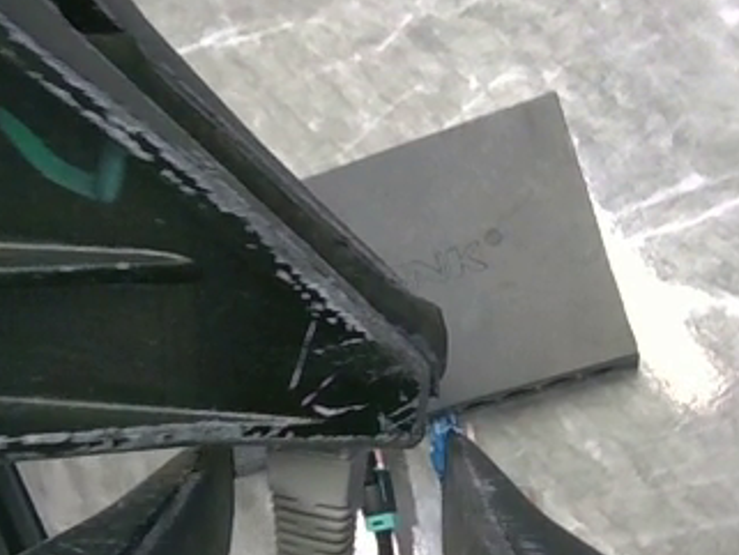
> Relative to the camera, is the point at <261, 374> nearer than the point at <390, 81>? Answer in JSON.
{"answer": true}
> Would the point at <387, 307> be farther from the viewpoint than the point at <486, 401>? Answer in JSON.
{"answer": false}
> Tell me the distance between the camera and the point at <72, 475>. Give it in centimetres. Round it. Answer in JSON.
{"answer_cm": 37}
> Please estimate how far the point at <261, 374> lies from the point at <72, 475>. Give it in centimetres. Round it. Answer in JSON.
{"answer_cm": 29}
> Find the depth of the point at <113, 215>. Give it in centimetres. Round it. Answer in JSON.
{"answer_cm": 11}
